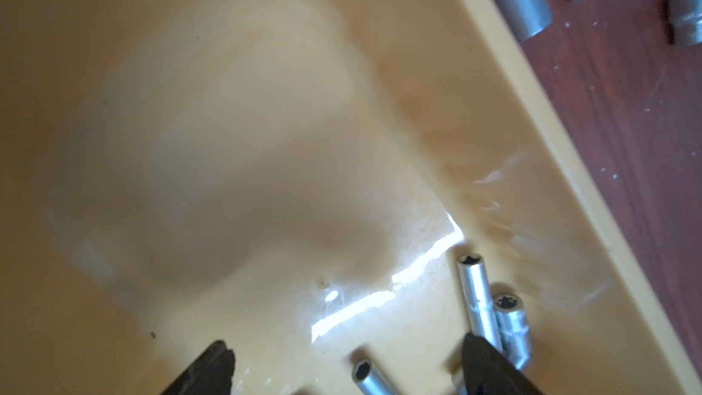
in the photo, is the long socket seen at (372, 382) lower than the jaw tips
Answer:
Yes.
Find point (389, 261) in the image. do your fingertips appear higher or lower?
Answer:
Lower.
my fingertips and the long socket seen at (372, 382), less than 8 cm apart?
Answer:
Yes.
